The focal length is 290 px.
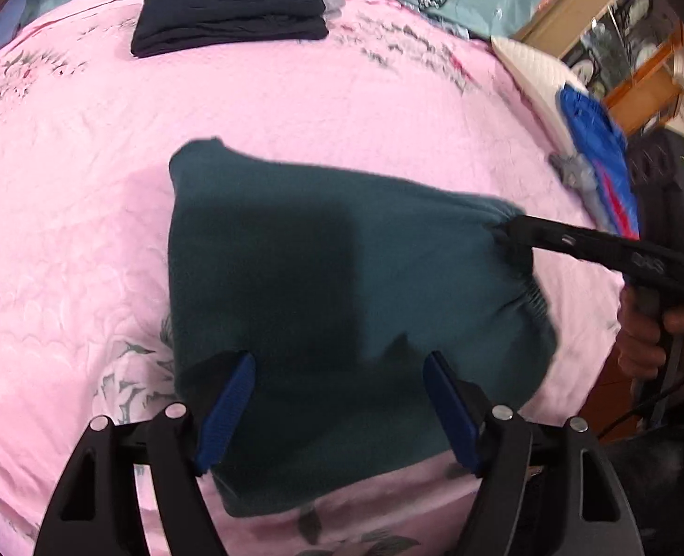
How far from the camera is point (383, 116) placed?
23.9 cm

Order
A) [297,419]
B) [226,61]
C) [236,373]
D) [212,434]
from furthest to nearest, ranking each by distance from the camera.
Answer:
[226,61], [297,419], [236,373], [212,434]

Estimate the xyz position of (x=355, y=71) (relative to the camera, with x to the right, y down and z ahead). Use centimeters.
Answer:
(1.6, -22.7, 25.6)

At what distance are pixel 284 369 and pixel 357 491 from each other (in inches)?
3.17

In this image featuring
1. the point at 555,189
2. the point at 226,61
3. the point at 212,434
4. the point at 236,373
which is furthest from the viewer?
the point at 555,189

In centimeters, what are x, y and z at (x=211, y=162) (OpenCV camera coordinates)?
(-6.3, -5.6, 12.1)

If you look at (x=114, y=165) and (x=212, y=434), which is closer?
(x=212, y=434)

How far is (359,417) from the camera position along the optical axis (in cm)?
11.5

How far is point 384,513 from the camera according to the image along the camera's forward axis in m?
0.116

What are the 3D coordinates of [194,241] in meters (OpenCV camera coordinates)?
(-0.063, -0.016, 0.111)

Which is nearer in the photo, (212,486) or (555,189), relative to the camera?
(212,486)

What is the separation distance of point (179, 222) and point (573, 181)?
2.151 ft

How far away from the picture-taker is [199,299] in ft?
0.349

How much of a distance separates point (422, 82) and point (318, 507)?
43.3 cm

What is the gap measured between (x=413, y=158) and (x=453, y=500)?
26.2 cm

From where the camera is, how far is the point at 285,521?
0.335 feet

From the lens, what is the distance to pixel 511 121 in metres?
0.425

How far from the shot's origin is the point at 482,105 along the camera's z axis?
14.19 inches

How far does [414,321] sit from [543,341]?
0.365 feet

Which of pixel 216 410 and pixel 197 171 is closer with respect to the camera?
pixel 216 410

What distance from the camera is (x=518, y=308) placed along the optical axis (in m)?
0.165

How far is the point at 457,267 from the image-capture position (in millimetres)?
153
